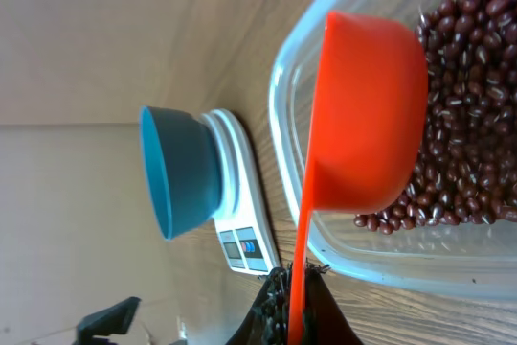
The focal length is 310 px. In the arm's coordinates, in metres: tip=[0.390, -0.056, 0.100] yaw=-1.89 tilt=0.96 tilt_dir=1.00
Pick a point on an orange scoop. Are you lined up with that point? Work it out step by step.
Orange scoop: at (372, 127)
Spot straight below the gripper: (441, 228)
Gap right in the image ≈ 0.005 m, after correcting for the viewing angle (in raw pixels, the point is left of the landing spot)
Gap up in the image ≈ 0.047 m
Image right, in the arm's axes = (cos(yaw), sin(yaw)) = (cos(-1.89), sin(-1.89)) = (-0.314, -0.949)
Image up, in the arm's axes = (-sin(yaw), cos(yaw)) = (0.949, -0.314)
Move = gap right × image right + gap up × image up = 0.005 × (-0.314, -0.949) + 0.047 × (0.949, -0.314) = (0.043, -0.020) m
Target = tip + move = (0.390, -0.056) + (0.043, -0.020) = (0.433, -0.076) m
Length of the move = √(0.043² + (-0.020)²) = 0.047 m
Lined up (within 0.02 m)? 0.047 ≥ 0.02, so no
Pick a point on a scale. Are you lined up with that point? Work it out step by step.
Scale: at (240, 217)
Spot straight below the gripper: (441, 228)
Gap right in the image ≈ -0.266 m
Gap up in the image ≈ -0.082 m, after correcting for the viewing angle (in raw pixels, the point is above the landing spot)
Image right, in the arm's axes = (cos(yaw), sin(yaw)) = (cos(-1.89), sin(-1.89)) = (-0.314, -0.949)
Image up, in the arm's axes = (-sin(yaw), cos(yaw)) = (0.949, -0.314)
Move = gap right × image right + gap up × image up = -0.266 × (-0.314, -0.949) + (-0.082) × (0.949, -0.314) = (0.006, 0.278) m
Target = tip + move = (0.390, -0.056) + (0.006, 0.278) = (0.396, 0.222) m
Length of the move = √(0.006² + 0.278²) = 0.278 m
Lined up (within 0.02 m)? 0.278 ≥ 0.02, so no
